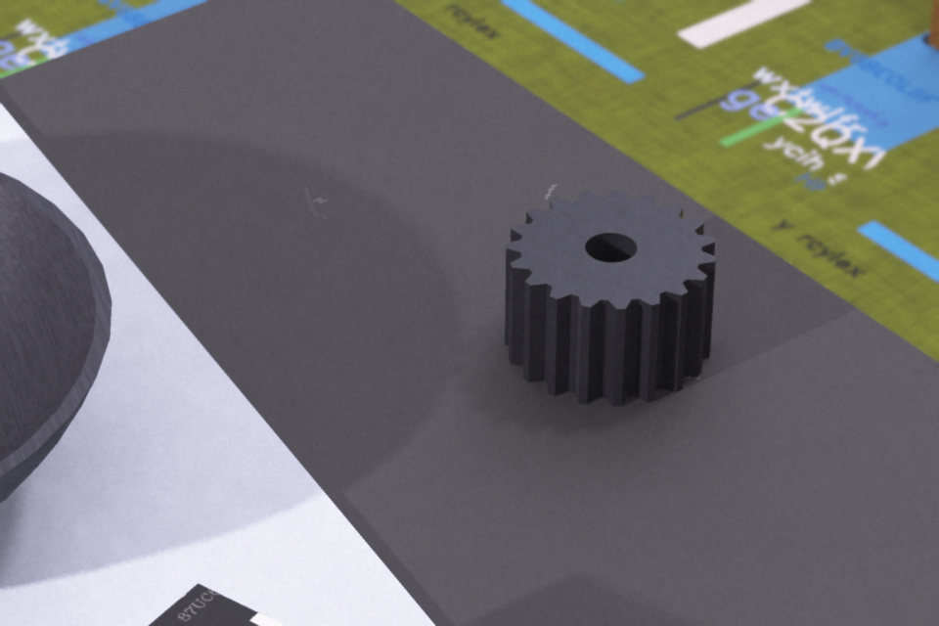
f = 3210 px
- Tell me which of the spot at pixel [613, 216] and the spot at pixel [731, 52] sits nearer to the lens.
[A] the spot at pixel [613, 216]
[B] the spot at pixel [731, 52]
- [A]
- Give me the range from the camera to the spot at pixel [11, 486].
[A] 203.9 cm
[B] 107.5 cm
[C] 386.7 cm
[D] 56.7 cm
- [D]
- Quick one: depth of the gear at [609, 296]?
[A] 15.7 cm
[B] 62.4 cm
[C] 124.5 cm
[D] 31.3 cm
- [B]
